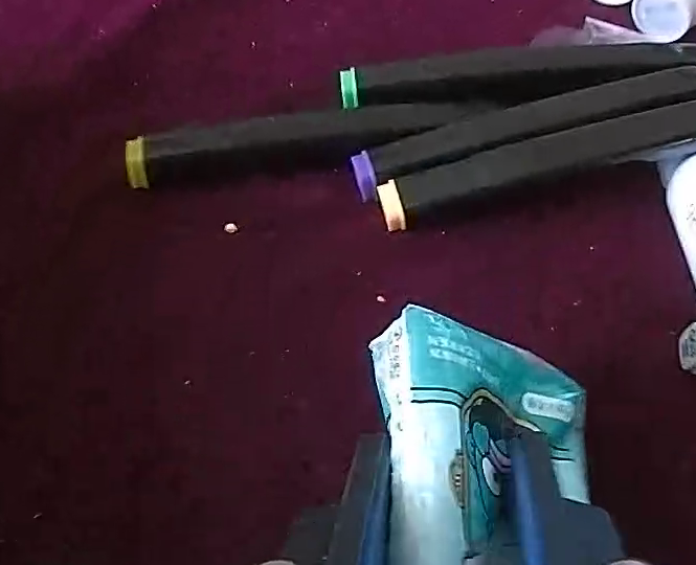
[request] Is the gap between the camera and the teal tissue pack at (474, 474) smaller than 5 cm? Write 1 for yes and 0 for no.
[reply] 0
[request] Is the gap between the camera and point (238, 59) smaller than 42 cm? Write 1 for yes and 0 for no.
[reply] 1
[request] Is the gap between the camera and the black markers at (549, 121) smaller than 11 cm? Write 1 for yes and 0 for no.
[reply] 0
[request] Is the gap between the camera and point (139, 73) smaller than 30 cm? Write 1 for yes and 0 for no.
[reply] 1
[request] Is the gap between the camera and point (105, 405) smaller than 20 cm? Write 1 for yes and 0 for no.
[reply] 1
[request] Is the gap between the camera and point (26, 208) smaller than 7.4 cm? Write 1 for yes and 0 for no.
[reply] 0
